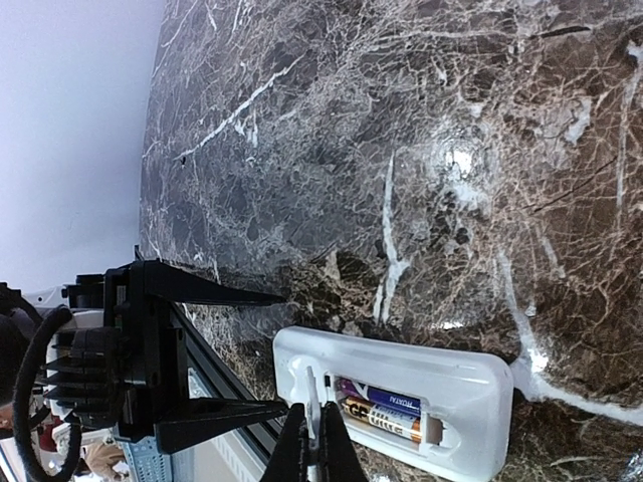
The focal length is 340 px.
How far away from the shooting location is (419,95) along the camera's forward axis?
125 millimetres

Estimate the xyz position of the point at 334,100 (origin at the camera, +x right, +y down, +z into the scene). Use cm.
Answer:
(1.1, -7.2, 16.6)

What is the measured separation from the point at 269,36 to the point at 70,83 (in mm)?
575

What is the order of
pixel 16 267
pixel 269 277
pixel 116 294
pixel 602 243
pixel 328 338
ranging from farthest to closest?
1. pixel 16 267
2. pixel 269 277
3. pixel 116 294
4. pixel 328 338
5. pixel 602 243

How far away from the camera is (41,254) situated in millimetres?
553

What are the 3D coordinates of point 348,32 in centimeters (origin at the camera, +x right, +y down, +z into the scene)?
(1.9, -10.8, 15.4)

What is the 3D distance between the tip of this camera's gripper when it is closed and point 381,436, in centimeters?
4.0

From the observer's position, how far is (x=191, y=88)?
0.357 m

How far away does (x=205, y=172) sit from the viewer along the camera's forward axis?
31.2cm

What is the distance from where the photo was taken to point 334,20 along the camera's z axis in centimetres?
16.2

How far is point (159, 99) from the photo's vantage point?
1.656 ft

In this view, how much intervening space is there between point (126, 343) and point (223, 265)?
128 mm

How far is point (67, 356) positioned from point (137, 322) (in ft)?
0.231

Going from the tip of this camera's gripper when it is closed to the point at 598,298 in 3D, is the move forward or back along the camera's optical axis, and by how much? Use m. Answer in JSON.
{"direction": "back", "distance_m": 0.018}

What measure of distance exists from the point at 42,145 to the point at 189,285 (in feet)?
2.021

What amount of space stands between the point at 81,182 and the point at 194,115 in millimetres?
412

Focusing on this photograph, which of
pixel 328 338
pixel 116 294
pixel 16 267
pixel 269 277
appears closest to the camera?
pixel 328 338

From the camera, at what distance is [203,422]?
0.162 meters

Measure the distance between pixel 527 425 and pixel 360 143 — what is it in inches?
5.34

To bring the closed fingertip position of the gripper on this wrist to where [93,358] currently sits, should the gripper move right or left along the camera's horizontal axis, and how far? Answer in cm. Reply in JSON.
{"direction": "left", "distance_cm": 7.6}

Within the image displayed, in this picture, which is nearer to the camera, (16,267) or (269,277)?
(269,277)

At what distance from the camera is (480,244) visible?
0.109 metres

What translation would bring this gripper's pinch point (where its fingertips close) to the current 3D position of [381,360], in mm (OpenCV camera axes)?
(24, -9, 22)

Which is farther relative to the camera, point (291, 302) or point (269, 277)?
point (269, 277)

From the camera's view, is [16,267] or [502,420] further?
[16,267]

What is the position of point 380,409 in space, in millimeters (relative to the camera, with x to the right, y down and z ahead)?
(25, 62, 116)

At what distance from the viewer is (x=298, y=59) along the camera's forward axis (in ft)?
0.618
